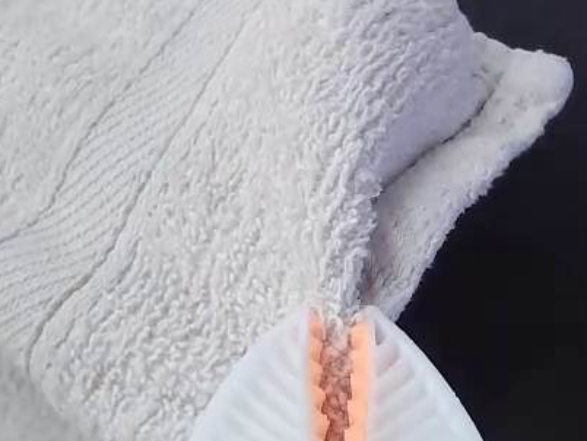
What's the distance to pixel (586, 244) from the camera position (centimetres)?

17.6 centimetres

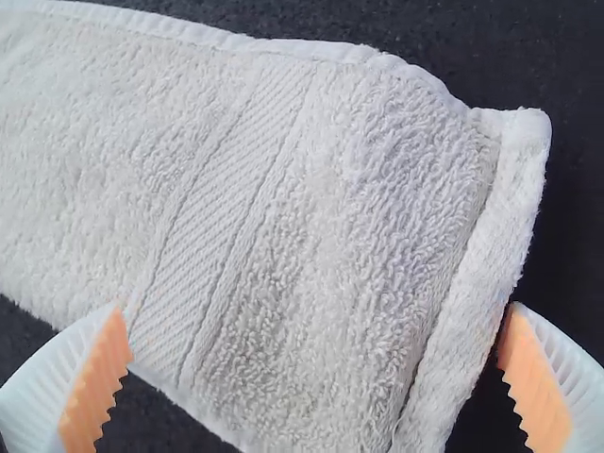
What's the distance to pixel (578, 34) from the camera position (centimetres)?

13.3 centimetres

